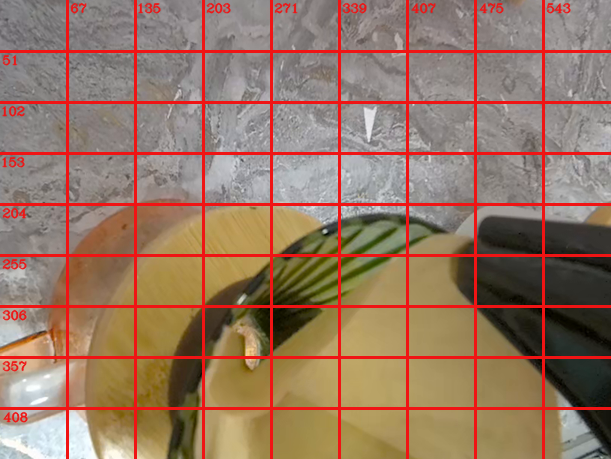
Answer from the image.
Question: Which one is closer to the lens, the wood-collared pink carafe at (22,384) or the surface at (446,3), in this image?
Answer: The wood-collared pink carafe at (22,384).

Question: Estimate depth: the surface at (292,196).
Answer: 27.7 centimetres.

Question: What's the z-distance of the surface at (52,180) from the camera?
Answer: 20.7 centimetres.

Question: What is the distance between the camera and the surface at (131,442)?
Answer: 13.0 centimetres.

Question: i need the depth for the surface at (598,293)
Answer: 9.4 centimetres.

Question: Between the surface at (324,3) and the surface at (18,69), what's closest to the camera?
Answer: The surface at (18,69).

